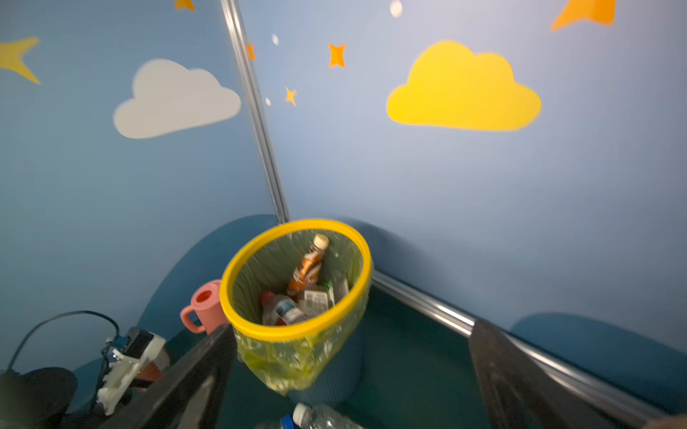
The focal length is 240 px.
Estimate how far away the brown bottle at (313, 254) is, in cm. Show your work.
Physical size ≈ 13.3 cm
Endpoints: (298, 292), (322, 234)
Size in the image = √((322 - 298)² + (292 - 234)²) = 63 px
Depth = focal length · physical size / size in the image = 240 · 13.3 / 63 = 50.7 cm
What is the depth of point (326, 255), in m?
0.561
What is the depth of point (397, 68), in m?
0.440
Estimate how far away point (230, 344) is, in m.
0.096
